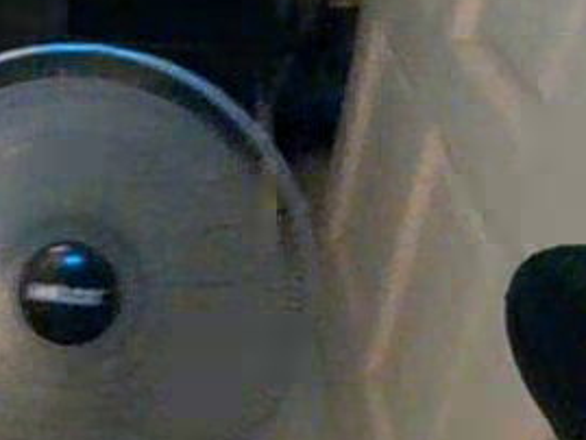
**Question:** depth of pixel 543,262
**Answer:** Approximately 4.1 in.

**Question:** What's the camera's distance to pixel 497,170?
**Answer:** Approximately 27.6 in.

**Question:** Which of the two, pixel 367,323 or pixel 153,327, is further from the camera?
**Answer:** Pixel 367,323.

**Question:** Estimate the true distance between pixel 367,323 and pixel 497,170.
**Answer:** Approximately 15.6 in.

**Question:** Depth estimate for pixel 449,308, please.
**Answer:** Approximately 30.7 in.

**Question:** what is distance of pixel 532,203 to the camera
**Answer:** Approximately 24.8 in.

